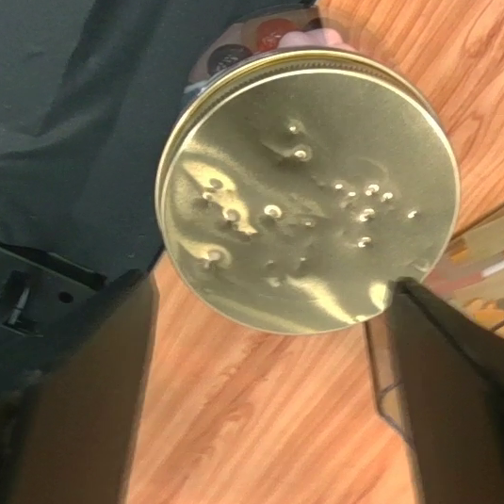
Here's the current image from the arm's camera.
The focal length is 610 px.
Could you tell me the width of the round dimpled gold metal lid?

8 centimetres

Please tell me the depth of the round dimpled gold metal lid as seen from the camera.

16 centimetres

